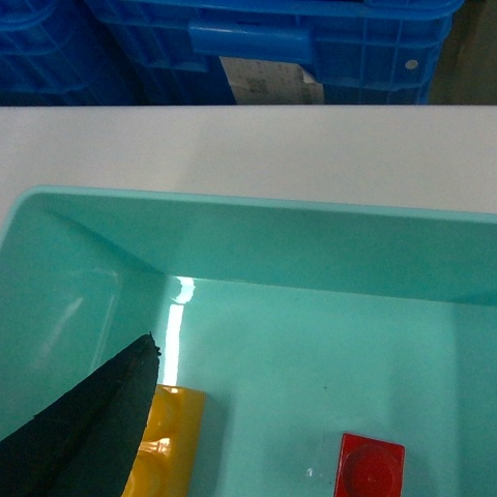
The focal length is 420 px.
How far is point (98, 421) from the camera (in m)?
0.073
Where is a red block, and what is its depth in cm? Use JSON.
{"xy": [371, 463], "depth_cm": 17.6}
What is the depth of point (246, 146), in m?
0.327
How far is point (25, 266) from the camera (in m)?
0.199
